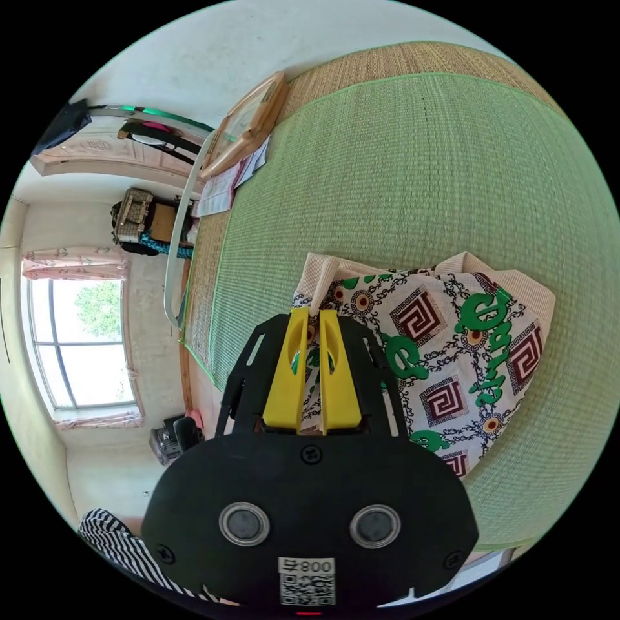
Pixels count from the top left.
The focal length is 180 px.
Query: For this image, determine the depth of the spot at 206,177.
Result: From where the picture was taken, the spot at 206,177 is about 51.4 centimeters away.
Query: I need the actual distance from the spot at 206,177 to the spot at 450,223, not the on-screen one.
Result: As the crow flies, the spot at 206,177 to the spot at 450,223 is 80.1 centimeters.
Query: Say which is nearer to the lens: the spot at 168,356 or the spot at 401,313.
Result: Checking the spot at 168,356 against the spot at 401,313, the one with less depth is the spot at 401,313.
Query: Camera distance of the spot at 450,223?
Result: From the lens, the spot at 450,223 is about 13.6 centimeters away.
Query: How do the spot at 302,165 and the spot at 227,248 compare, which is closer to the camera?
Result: Depth-wise, of the spot at 302,165 and the spot at 227,248, the nearer is the spot at 302,165.
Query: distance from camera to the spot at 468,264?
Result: Measured from the camera, the spot at 468,264 is 12.6 centimeters away.
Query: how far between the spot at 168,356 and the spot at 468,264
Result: A string stretched from the spot at 168,356 to the spot at 468,264 would measure 366.6 centimeters.
